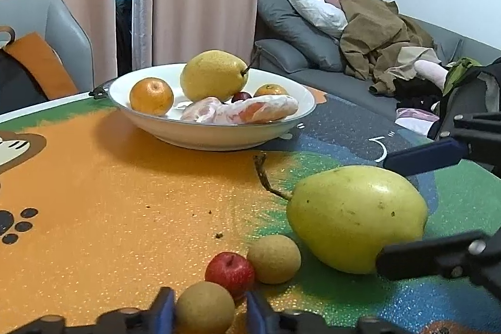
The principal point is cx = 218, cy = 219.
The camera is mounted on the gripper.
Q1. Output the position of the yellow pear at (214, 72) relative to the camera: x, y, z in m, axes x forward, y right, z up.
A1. (0.337, 0.002, 0.139)

